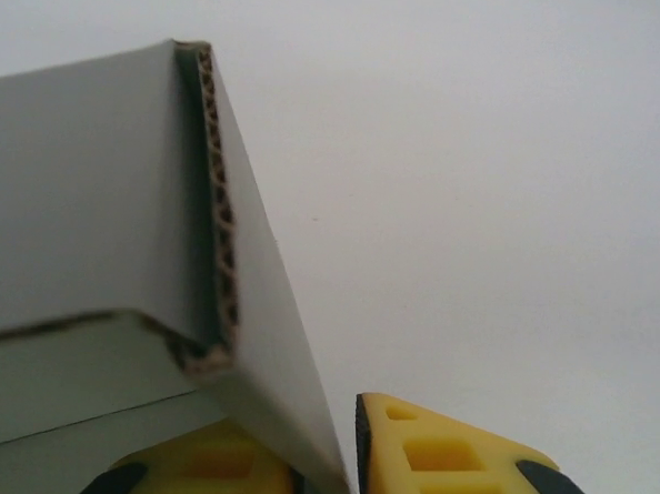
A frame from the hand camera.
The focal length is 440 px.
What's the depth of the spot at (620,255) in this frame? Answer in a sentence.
Its depth is about 27.3 centimetres.

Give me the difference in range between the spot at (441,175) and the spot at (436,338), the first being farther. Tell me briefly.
Close to 3.8 centimetres.

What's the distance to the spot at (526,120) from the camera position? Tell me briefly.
About 30.3 centimetres from the camera.

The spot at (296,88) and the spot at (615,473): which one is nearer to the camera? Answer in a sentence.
The spot at (615,473) is in front.

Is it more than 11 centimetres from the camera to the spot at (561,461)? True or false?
true

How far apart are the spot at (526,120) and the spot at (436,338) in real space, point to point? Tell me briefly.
About 17.1 centimetres, straight-line.

